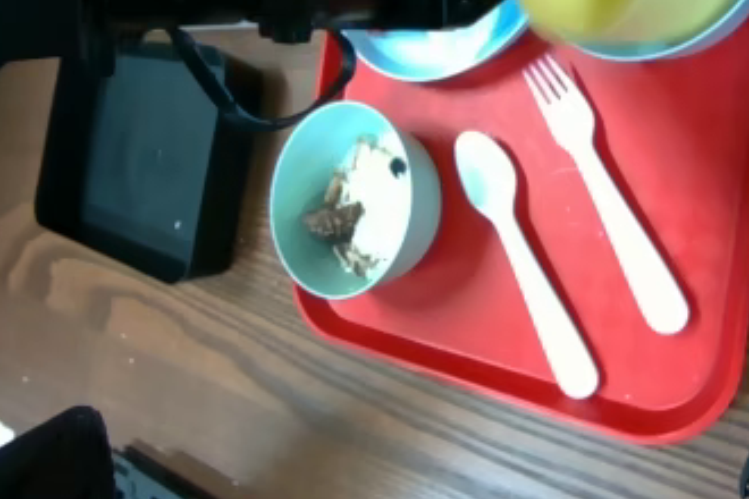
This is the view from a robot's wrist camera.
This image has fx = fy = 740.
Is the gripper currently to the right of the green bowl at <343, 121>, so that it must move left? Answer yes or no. Yes.
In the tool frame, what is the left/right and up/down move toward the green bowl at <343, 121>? It's 5.8 centimeters to the left and 9.4 centimeters down in the gripper's frame.
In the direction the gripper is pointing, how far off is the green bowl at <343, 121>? Looks like 37.6 centimeters.
